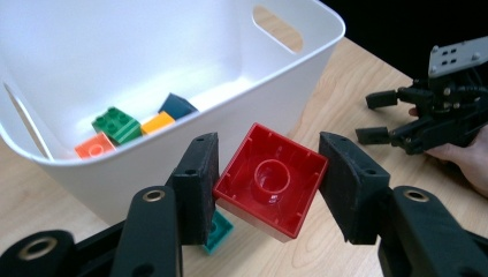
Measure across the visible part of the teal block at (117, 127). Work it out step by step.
Physical size ≈ 3.3 cm
Opposite edges: (110, 139), (125, 114)
Size in pixels = √((125 − 110)² + (139 − 114)²) = 29 px
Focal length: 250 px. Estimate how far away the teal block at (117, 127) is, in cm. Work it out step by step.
Depth = focal length × physical size ÷ size in pixels = 250 × 3.3 ÷ 29 = 28.4 cm
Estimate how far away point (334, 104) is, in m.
0.38
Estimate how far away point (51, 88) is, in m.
0.24
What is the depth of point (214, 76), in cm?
36.2
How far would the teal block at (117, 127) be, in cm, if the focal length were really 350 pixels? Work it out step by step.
Depth = focal length × physical size ÷ size in pixels = 350 × 3.3 ÷ 29 = 39.8 cm
